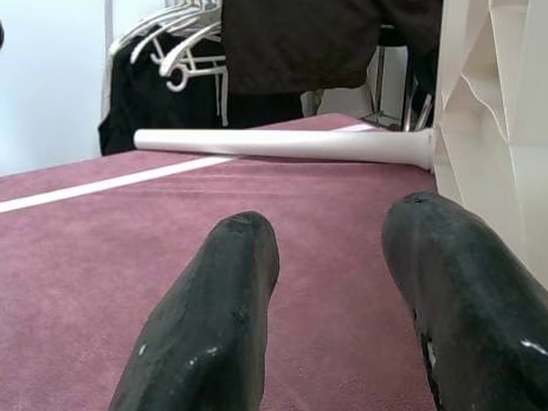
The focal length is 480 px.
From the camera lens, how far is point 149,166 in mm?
616

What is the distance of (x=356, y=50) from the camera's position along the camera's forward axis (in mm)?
826

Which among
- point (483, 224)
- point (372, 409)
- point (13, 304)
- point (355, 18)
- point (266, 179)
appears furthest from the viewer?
point (355, 18)

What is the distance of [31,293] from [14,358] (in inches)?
2.89

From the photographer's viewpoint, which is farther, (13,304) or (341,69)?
(341,69)

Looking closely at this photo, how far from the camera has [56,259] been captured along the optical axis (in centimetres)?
42.3

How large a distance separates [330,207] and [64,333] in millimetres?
275

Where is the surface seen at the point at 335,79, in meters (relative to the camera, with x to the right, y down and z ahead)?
(0.109, -0.222, 0.828)

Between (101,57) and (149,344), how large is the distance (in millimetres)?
991

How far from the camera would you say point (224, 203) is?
520 millimetres

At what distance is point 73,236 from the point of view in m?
0.462

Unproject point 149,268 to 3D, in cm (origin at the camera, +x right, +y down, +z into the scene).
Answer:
(-10.3, 5.2, 40.5)

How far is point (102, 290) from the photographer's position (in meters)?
0.379

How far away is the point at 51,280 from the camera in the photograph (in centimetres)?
39.5

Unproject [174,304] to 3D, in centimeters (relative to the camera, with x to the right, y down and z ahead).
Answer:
(-1.4, 1.4, 6.8)

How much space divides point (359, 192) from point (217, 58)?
0.425 metres

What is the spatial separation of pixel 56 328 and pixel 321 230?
23.6 cm

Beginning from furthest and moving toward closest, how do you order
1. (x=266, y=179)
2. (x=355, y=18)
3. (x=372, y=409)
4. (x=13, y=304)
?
(x=355, y=18) → (x=266, y=179) → (x=13, y=304) → (x=372, y=409)

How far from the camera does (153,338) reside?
0.064 metres

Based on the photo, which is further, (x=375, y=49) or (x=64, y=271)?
(x=375, y=49)

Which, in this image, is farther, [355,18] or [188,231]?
[355,18]

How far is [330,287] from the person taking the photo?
0.368 metres
